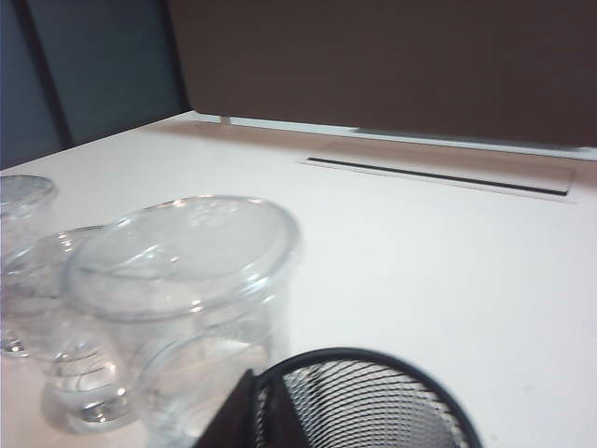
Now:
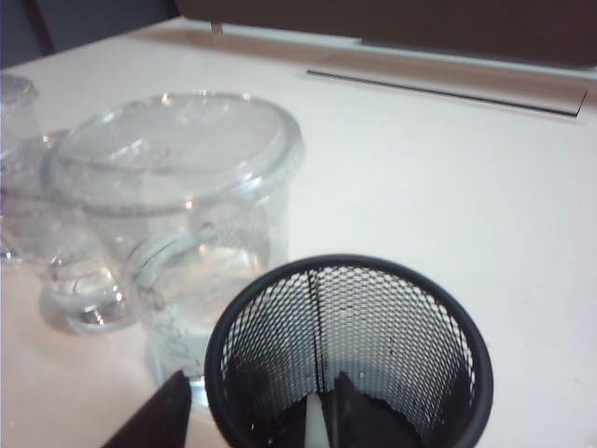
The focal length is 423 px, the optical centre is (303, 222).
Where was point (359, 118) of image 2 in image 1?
[359, 201]
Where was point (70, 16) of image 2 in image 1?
[88, 109]
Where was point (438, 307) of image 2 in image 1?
[436, 404]
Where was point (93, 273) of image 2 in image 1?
[98, 368]
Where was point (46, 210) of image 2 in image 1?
[57, 308]
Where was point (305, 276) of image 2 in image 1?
[306, 372]
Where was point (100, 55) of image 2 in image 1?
[115, 147]
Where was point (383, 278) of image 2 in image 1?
[382, 373]
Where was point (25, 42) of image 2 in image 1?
[44, 132]
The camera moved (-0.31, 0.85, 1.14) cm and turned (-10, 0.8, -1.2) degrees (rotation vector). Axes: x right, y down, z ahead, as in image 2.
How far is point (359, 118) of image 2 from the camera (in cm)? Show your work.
In image 1: (359, 201)
Lens distortion: small
Without the rotation = (359, 201) rotated by (10, -0.8, 1.2) degrees = (355, 127)
Disparity in y = 127 - 118 = 9 px, too small to triangulate
Depth: about 51.1 cm
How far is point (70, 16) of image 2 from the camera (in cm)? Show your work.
In image 1: (88, 109)
Lens distortion: small
Without the rotation = (88, 109) rotated by (10, -0.8, 1.2) degrees = (69, 19)
Disparity in y = 19 - 16 = 3 px, too small to triangulate
Depth: about 267.5 cm
